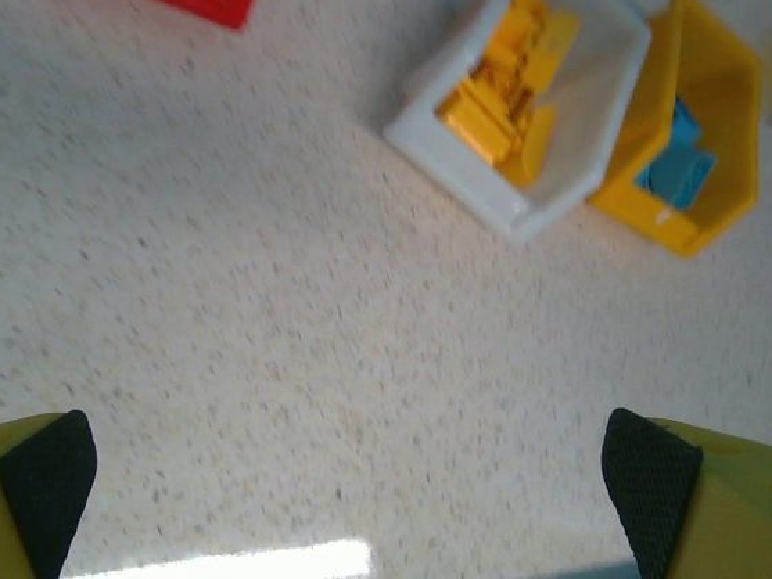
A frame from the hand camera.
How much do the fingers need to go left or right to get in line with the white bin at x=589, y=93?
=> For the white bin: 16.8 centimeters right.
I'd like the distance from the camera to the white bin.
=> Roughly 38.0 centimeters.
